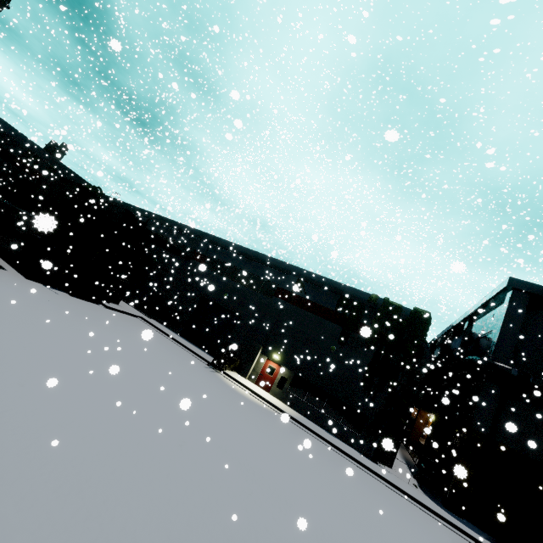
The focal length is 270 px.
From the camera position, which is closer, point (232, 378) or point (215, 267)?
point (232, 378)

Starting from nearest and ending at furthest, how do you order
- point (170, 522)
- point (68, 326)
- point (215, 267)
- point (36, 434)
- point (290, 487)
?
point (170, 522)
point (36, 434)
point (290, 487)
point (68, 326)
point (215, 267)

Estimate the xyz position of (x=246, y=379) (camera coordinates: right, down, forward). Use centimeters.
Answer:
(-211, 914, 2294)

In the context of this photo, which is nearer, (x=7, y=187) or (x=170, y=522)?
(x=170, y=522)

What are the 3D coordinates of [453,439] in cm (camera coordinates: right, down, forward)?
(1394, 1290, 2080)

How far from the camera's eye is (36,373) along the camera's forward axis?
8398 mm

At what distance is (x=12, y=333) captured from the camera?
10.1 meters

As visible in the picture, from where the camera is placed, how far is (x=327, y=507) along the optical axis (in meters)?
9.68

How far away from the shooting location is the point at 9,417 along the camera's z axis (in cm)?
618

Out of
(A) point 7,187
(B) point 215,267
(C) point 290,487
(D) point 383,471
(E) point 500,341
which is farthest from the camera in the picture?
(A) point 7,187

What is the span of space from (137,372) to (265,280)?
15370 mm

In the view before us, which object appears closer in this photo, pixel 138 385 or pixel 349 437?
pixel 138 385

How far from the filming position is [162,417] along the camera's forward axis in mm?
9836

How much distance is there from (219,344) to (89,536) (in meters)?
21.2

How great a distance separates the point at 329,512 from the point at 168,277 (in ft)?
85.6

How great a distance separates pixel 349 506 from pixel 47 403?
440 inches

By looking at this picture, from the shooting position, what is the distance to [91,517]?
16.0 ft

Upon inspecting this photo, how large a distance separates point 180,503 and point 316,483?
7114 millimetres

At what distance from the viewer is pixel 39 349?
9.95 metres

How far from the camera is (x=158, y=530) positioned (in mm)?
5328

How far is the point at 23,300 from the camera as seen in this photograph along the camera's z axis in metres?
14.2

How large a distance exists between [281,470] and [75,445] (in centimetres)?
752

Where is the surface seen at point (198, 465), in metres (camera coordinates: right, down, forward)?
(-2.20, 5.80, 8.12)
